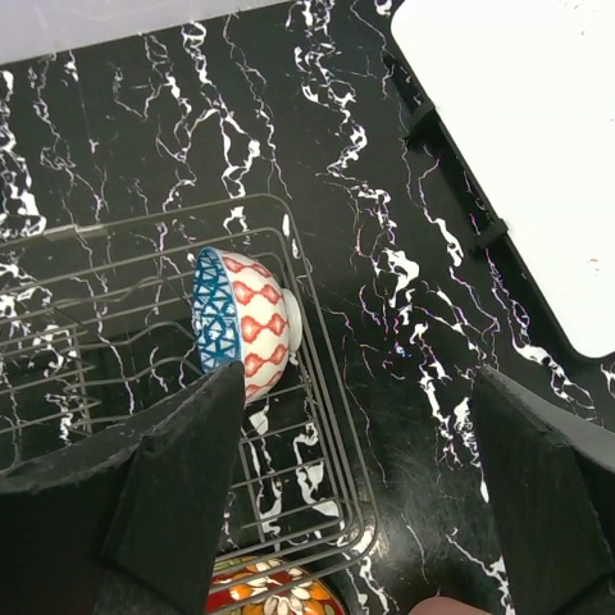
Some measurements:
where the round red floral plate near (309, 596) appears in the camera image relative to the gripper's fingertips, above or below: below
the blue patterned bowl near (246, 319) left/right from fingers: 0.067 m left
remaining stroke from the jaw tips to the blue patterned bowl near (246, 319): 0.115 m
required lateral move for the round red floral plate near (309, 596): left
